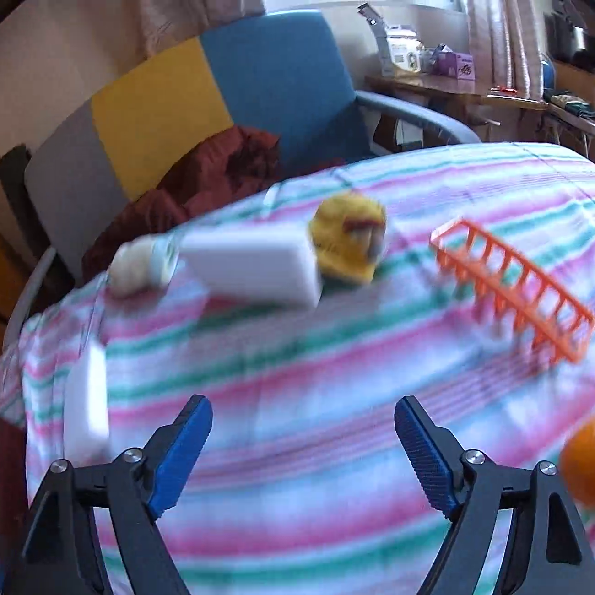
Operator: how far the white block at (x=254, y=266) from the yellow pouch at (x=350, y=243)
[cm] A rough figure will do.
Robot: Straight line: 6 cm.
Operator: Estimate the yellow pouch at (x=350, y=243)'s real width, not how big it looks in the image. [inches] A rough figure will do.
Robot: Around 2 in across.
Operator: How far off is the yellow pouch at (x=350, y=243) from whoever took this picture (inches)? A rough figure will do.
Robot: Estimated at 7 in.
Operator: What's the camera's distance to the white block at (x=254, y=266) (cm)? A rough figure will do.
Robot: Around 17 cm.
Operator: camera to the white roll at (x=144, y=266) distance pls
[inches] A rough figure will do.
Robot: It's 9 in away.
